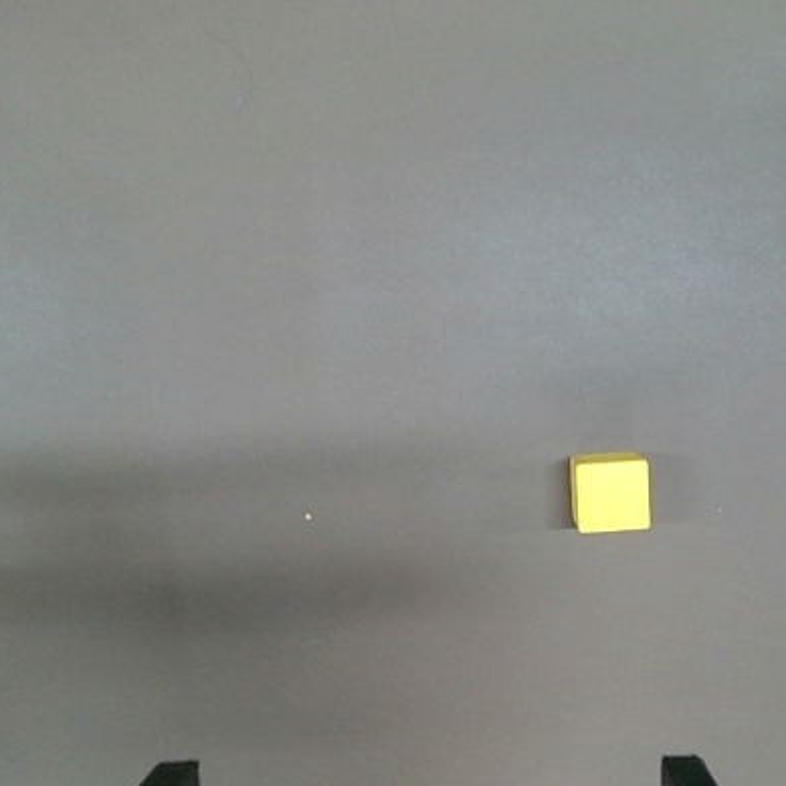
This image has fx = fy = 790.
To grasp the yellow block, what opening width is needed? Answer in inches. Around 2.0 inches, I'd say.
